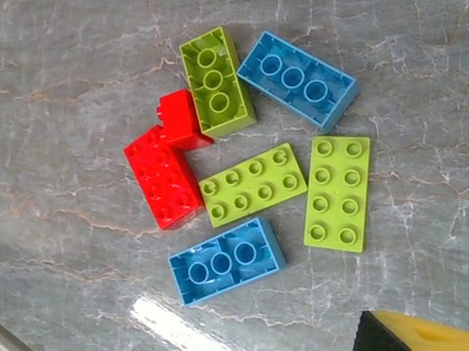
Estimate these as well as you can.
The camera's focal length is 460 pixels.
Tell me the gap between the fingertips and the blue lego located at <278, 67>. 22.4 centimeters
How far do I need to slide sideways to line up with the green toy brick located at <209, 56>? right by 2.5 centimeters
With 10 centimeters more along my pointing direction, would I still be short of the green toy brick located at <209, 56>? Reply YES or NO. YES
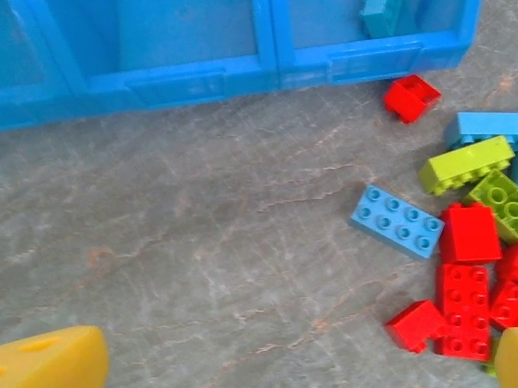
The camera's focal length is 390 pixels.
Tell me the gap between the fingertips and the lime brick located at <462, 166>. 24.4 centimeters
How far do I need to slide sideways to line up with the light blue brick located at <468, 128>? right by 13.0 centimeters
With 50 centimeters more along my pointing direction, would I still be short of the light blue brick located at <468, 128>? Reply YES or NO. NO
